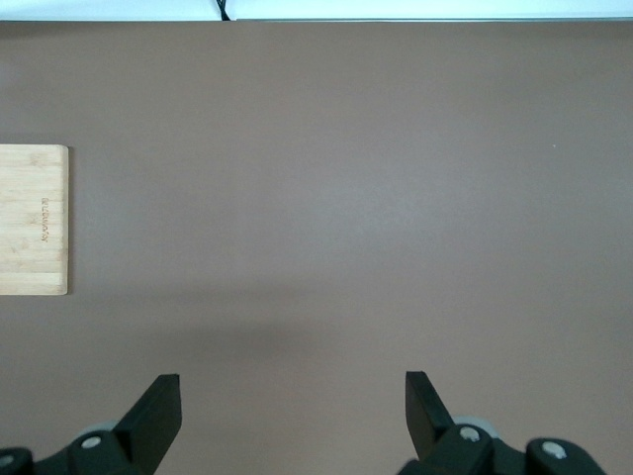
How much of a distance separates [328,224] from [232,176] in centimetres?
17.2

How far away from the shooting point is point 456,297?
61.9cm

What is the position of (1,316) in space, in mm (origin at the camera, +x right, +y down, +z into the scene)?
(-515, 125, 615)

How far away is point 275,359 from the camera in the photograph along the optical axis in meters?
0.619

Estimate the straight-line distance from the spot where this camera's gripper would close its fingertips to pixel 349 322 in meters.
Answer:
0.465

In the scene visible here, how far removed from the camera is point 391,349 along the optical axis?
0.619 meters

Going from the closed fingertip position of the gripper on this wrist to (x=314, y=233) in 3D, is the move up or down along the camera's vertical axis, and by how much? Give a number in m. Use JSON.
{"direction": "up", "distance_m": 0.069}

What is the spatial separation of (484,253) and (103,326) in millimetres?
629

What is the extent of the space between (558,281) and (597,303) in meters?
0.075

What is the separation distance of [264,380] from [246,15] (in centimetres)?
59.0

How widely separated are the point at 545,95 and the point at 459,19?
186 millimetres

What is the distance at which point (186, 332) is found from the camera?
61.8 centimetres

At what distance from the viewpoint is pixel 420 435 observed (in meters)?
0.129

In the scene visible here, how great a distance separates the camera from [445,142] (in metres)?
0.616

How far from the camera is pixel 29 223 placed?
23.51 inches

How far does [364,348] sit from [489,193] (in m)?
0.322

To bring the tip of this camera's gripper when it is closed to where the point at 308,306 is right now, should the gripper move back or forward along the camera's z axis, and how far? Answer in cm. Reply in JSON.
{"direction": "forward", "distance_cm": 45.4}

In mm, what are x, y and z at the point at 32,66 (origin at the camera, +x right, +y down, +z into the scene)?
(-463, -278, 613)

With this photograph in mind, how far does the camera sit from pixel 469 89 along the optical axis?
615 mm

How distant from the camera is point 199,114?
0.615 meters

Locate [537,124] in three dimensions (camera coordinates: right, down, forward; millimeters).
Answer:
(354, -186, 615)

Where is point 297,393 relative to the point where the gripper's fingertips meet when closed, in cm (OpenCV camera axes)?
(-2.5, 19.1, 45.6)
